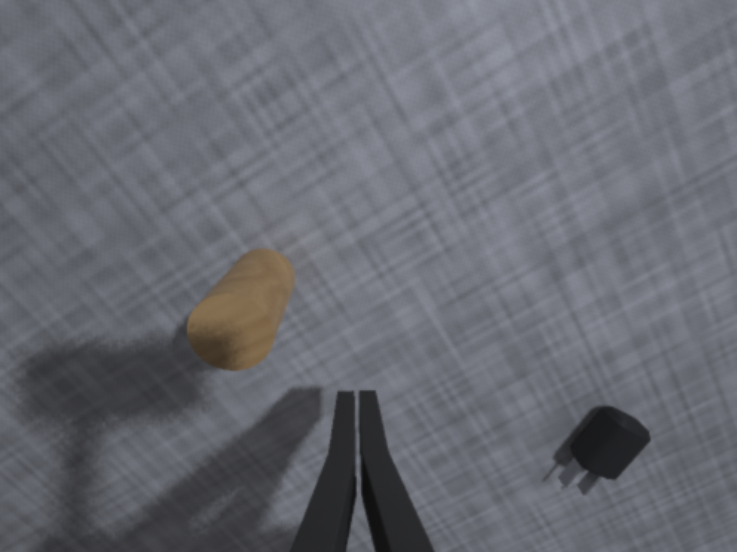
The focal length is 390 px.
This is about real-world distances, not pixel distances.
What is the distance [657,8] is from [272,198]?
0.167 m

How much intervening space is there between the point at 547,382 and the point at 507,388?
0.80 inches

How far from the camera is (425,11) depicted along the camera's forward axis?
5.54 inches

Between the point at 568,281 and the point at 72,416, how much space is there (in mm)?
247

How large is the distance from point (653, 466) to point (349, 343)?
7.28 inches

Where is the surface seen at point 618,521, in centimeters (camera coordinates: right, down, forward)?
(14.6, 14.2, 23.5)

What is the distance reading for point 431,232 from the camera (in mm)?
170

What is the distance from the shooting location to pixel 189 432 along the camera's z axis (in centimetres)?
20.0

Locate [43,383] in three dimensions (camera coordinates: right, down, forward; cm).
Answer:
(-15.4, 5.1, 18.7)

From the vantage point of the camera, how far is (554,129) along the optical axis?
158 millimetres

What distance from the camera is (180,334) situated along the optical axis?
18.1cm

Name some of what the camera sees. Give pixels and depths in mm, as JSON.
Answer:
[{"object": "cylinder", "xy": [242, 312], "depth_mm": 123}, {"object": "charger", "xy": [605, 448], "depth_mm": 195}]

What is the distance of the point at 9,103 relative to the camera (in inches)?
5.69

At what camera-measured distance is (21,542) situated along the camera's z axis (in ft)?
0.719

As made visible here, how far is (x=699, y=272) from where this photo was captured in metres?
0.183
